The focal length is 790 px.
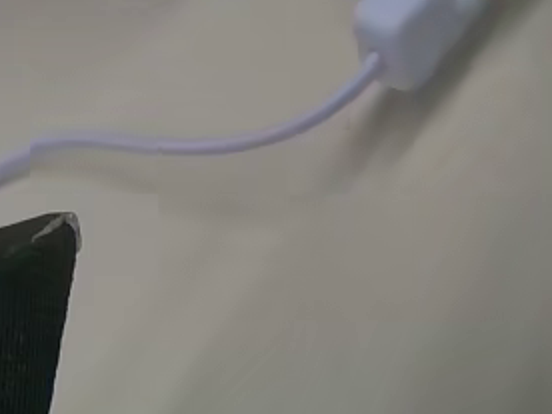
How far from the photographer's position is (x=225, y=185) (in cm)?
22.2

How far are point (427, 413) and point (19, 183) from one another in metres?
0.143

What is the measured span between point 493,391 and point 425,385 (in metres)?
0.015

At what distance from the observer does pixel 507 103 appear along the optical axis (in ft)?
0.698

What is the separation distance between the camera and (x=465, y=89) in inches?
8.63

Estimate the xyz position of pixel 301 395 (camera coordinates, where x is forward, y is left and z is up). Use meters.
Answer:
(0.181, -0.006, -0.043)

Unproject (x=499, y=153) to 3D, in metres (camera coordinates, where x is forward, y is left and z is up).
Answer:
(0.205, -0.058, 0.014)

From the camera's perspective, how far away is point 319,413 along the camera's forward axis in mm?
177

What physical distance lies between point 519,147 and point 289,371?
0.083 meters

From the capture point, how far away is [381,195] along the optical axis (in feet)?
0.680

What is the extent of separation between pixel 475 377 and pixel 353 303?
0.116ft

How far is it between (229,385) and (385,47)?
0.284 ft

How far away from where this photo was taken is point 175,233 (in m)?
0.216

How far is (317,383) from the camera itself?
0.182 metres

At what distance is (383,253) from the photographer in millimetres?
197

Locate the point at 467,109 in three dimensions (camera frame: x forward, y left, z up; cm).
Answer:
(21.5, -5.2, 2.7)

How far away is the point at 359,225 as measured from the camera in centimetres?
20.4
